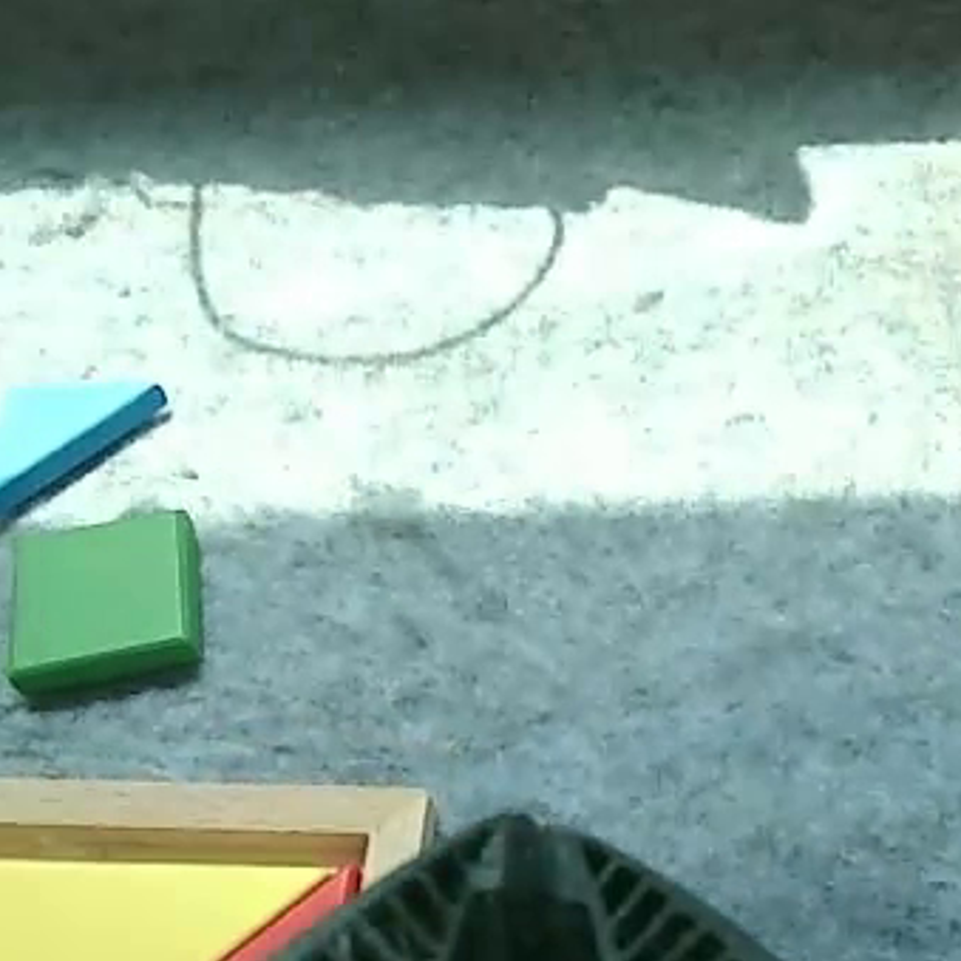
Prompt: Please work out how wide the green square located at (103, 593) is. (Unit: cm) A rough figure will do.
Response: 4cm

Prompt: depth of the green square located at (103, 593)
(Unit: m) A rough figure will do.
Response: 0.25m

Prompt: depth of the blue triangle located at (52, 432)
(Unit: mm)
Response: 281mm

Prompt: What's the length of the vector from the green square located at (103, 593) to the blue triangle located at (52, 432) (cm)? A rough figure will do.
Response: 5cm

